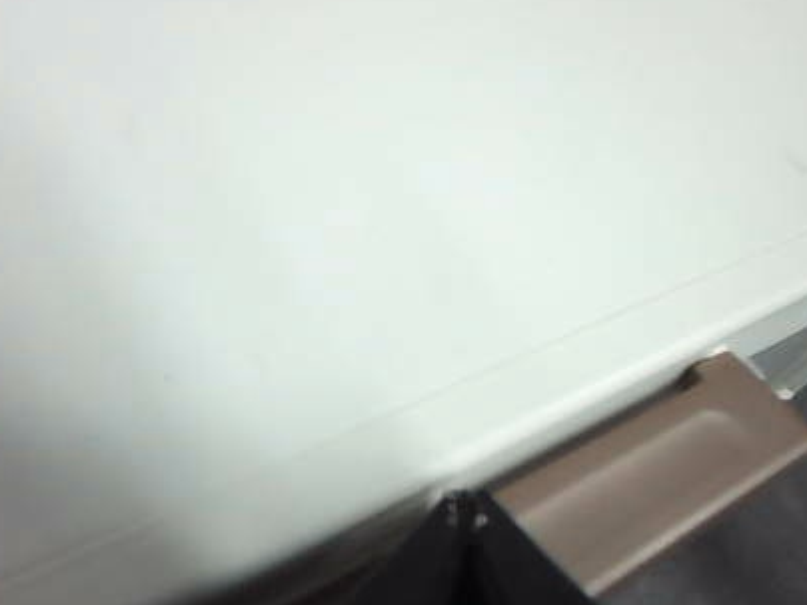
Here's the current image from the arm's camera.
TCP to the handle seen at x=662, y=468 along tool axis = 4.4 centimetres
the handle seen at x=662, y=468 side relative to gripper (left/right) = right
